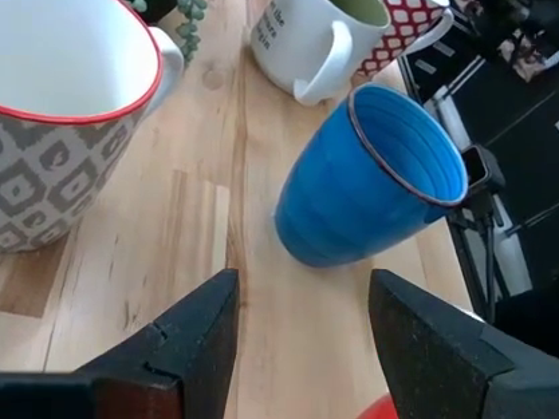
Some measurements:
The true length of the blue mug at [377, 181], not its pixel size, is 12 centimetres.
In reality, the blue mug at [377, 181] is 8 centimetres wide.
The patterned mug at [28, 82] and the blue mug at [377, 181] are 17 centimetres apart.
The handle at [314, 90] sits 35 centimetres from the camera.
